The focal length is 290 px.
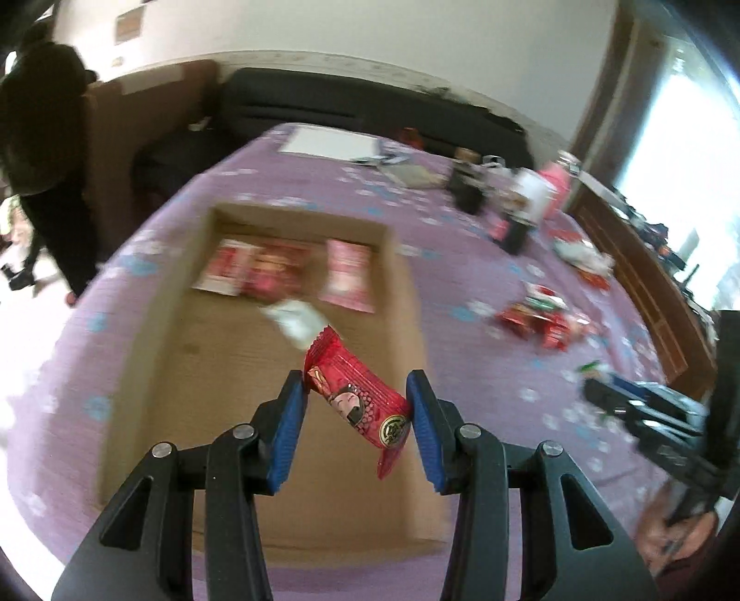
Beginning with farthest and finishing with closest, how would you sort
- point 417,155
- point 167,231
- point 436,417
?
point 417,155 → point 167,231 → point 436,417

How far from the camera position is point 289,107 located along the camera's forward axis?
3.917 ft

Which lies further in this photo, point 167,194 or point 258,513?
point 167,194

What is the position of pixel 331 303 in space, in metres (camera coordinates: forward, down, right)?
(0.252, -0.001, -0.022)

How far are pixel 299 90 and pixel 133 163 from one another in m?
0.899

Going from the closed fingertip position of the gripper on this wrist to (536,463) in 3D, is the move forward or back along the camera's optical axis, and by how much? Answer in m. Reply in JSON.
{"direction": "back", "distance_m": 0.070}

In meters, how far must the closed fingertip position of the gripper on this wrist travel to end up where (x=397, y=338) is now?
0.111

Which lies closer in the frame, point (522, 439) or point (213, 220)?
point (522, 439)

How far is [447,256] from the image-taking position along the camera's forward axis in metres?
0.348

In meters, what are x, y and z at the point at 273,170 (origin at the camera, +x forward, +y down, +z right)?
(0.407, -0.213, -0.132)

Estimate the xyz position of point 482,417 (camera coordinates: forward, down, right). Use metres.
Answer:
(0.212, 0.096, 0.107)

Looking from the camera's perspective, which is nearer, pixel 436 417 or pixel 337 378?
pixel 436 417

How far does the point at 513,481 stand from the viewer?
62 millimetres

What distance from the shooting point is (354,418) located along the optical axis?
10.2cm

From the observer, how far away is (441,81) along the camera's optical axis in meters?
1.209

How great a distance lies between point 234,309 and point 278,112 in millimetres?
1427

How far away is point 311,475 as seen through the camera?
157mm

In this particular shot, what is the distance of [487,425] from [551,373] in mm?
123

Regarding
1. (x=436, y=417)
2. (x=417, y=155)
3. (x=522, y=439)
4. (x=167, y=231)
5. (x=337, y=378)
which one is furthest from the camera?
(x=417, y=155)

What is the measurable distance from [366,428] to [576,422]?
0.905 feet

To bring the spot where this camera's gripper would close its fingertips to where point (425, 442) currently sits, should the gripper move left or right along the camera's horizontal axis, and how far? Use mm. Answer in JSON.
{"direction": "right", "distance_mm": 22}

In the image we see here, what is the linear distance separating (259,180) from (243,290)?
0.744 ft

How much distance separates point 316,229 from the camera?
29.4 centimetres

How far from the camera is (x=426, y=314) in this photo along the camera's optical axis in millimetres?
276

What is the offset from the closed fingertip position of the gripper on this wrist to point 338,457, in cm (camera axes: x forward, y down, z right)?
(3.8, 6.7, -1.1)

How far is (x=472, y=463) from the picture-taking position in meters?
0.062

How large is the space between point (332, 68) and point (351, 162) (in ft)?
4.204
